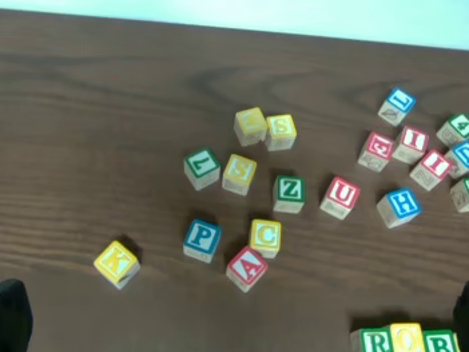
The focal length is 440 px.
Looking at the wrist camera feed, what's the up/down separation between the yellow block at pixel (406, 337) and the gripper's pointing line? down by 260 millimetres
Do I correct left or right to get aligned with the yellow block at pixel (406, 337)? right
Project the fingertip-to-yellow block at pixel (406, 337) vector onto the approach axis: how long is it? around 214 millimetres
